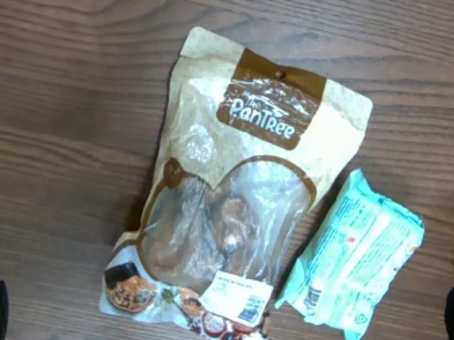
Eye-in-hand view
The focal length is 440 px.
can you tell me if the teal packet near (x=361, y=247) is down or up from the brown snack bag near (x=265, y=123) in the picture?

Down

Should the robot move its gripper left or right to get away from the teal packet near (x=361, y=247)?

Left

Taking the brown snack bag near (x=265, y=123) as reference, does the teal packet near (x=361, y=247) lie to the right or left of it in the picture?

Right

